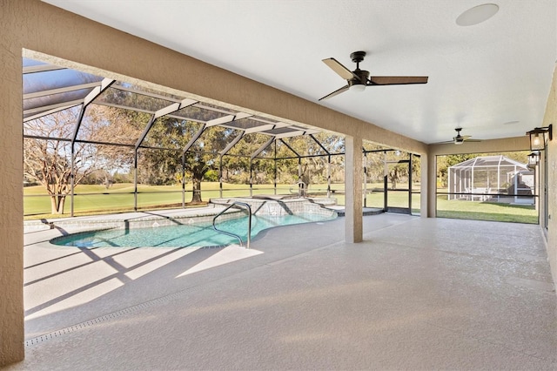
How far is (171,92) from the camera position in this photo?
307 centimetres

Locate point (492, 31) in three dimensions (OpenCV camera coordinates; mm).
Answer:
(1905, -1369, 2559)

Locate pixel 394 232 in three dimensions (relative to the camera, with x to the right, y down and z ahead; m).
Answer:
(2.83, 1.15, 6.98)

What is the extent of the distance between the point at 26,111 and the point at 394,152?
39.0ft

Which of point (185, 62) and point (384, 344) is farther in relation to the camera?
point (185, 62)

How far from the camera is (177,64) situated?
298 centimetres

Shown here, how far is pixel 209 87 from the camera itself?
3.29m

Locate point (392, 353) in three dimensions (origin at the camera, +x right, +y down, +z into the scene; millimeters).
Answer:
(839, 1228, 2104)

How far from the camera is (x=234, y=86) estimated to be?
3.56m

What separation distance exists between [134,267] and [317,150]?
10.6 meters

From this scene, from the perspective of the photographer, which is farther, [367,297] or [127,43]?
[367,297]

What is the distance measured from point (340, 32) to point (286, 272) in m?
2.97

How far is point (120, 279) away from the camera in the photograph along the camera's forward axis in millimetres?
3697

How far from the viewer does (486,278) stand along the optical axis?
12.2 ft

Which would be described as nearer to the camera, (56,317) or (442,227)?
(56,317)

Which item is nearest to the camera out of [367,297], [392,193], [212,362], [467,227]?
[212,362]

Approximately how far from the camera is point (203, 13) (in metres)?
2.31

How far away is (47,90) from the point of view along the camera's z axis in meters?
6.02

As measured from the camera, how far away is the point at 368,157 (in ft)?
39.6

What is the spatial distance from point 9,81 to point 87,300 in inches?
87.1

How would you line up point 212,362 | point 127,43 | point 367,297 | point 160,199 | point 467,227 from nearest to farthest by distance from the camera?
point 212,362 → point 127,43 → point 367,297 → point 467,227 → point 160,199

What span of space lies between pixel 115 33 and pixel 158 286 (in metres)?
2.70

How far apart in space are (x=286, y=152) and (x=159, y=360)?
12629 millimetres
